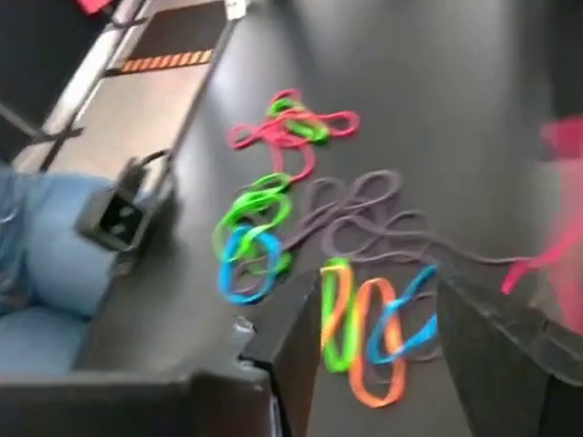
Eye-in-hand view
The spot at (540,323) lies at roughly 6.8 cm from the camera.
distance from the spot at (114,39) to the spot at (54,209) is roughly 246.5 cm
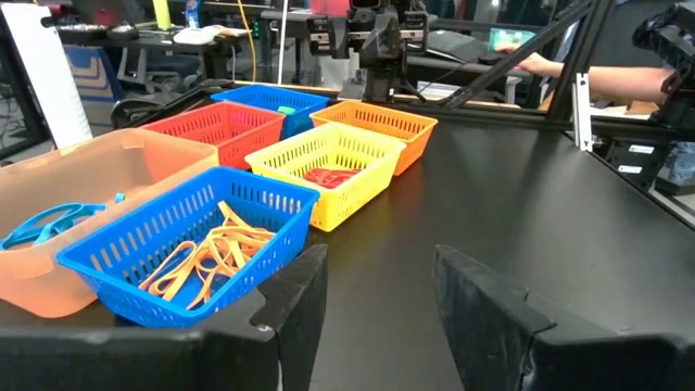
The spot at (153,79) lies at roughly 304.9 cm from the camera.
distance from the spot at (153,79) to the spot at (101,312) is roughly 338.9 cm
